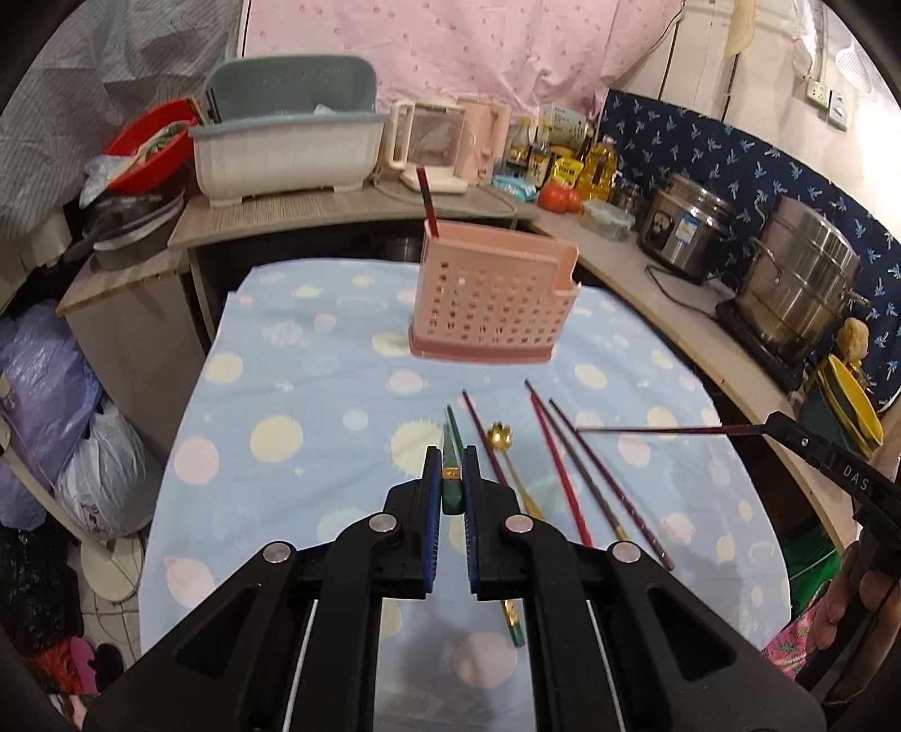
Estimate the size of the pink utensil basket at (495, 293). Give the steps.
Actual size ≈ 15.9 cm
Edges: (486, 362), (506, 230)
Size in the image = sqrt((506 - 486)^2 + (362 - 230)^2) = 134 px
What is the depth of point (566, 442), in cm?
34.5
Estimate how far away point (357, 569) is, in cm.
6.2
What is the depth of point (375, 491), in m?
0.270
